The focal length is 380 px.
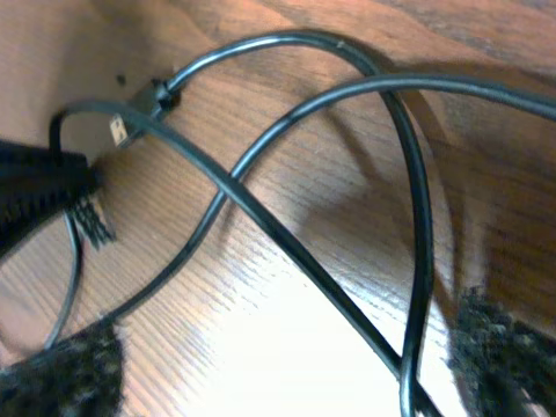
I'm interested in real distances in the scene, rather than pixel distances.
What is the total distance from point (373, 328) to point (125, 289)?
4.98 inches

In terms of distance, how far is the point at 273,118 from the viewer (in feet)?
0.44

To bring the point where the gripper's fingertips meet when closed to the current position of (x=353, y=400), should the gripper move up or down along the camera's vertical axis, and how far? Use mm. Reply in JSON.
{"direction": "down", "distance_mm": 31}

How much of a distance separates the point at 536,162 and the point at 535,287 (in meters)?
0.03

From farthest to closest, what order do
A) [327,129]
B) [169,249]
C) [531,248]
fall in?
[169,249]
[327,129]
[531,248]

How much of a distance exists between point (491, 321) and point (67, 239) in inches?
8.17

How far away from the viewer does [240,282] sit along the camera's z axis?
0.488 feet

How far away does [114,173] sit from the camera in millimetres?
184

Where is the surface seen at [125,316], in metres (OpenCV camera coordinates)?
(-0.077, 0.055, 0.189)

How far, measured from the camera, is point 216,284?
15.5 cm

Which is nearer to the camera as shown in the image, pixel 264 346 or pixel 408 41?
pixel 408 41

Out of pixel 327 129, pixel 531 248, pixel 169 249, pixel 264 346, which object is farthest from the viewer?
pixel 169 249

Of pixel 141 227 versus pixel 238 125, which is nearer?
pixel 238 125

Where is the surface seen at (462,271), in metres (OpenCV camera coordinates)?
(0.053, 0.018, 0.107)

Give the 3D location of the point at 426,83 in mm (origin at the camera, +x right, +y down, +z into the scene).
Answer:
(41, -34, 103)

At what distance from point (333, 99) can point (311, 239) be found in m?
0.05

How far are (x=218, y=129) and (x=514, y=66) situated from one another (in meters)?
0.10

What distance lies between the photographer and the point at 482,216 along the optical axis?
0.10 metres

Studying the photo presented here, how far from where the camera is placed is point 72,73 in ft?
0.64

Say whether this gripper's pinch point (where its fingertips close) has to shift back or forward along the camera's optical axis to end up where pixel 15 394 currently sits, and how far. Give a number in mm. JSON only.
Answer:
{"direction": "back", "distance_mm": 31}

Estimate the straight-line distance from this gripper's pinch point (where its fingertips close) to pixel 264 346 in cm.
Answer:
5.4

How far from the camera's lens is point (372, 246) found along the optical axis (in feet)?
0.39

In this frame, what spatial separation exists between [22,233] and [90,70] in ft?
0.28

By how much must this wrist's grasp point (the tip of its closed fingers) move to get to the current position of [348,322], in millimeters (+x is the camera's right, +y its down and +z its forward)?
(24, 4, 31)

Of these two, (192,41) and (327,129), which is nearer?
(327,129)

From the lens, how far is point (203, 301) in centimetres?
16.0

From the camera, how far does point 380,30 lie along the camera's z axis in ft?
0.37
